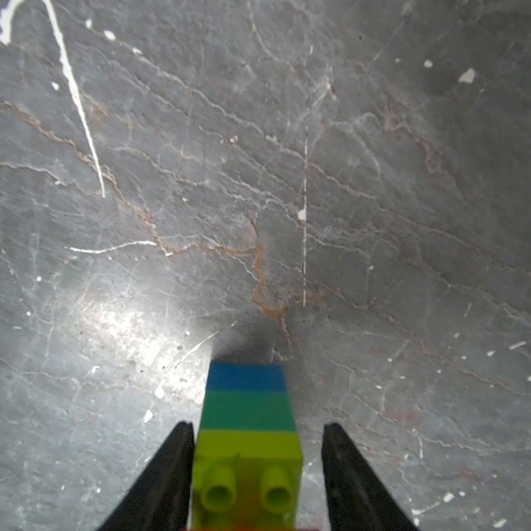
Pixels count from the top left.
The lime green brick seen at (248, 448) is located 11 millimetres from the end effector's fingertips.
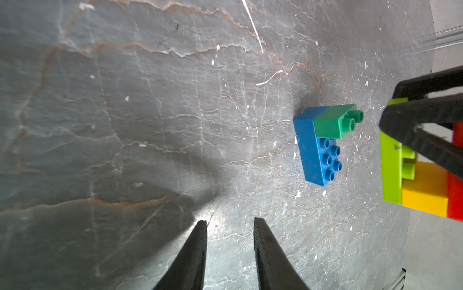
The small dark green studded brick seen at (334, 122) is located 102 millimetres from the end effector's fingertips.
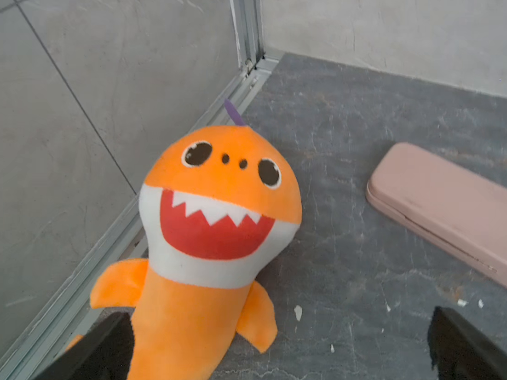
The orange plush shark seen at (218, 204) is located 114 millimetres from the end effector's fingertips.
